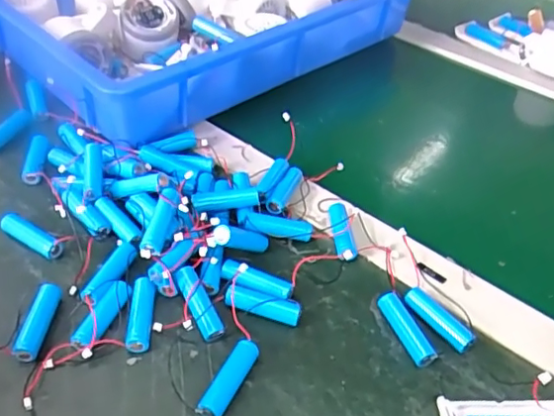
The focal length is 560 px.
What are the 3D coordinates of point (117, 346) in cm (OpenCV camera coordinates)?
(-9.8, 8.5, 34.3)

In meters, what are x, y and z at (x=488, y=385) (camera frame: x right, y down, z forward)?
(0.129, 0.109, 0.350)

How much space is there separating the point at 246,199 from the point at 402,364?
0.159 meters

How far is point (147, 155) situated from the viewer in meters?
0.446

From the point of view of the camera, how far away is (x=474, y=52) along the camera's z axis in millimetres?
676

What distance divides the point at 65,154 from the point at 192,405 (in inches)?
9.67

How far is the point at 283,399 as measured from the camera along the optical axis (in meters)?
0.333

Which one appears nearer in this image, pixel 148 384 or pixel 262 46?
pixel 148 384

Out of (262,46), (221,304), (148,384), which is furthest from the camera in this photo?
(262,46)

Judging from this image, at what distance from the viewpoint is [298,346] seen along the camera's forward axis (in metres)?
0.362

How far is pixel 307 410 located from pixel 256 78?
0.317m

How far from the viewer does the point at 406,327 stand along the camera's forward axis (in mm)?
364

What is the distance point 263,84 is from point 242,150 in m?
0.088

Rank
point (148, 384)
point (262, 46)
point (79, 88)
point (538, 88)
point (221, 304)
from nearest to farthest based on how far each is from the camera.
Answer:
point (148, 384) < point (221, 304) < point (79, 88) < point (262, 46) < point (538, 88)

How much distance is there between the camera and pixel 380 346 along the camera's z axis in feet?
1.197

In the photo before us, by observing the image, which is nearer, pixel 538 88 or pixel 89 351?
pixel 89 351

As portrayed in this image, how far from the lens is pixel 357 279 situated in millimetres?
405

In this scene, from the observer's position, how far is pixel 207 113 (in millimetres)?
515

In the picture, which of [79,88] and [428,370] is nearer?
[428,370]

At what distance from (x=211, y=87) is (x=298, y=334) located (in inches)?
9.23

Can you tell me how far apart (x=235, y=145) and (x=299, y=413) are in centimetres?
25.1

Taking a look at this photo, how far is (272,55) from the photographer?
52.0 cm

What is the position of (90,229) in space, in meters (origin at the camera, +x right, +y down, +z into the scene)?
(-0.136, 0.015, 0.406)
